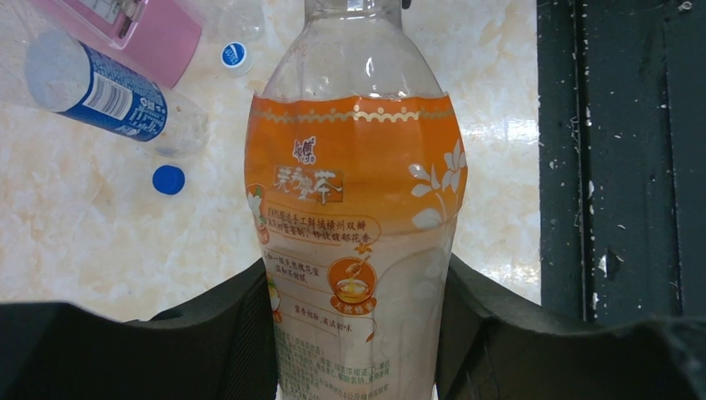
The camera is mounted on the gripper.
If the arm on the image's right takes whichever of the two is further right, which does it take, the orange-tinted plastic tea bottle at (356, 170) or the white cap at (236, 60)?

the orange-tinted plastic tea bottle

If both were identical tools, which would look smaller to this wrist camera, the white cap at (236, 60) or the orange-tinted plastic tea bottle at (356, 170)?

the white cap

Setting something down next to the white cap at (236, 60) but not between the white cap at (236, 60) and the orange-tinted plastic tea bottle at (356, 170), which side of the white cap at (236, 60) should it go, left or right?

left

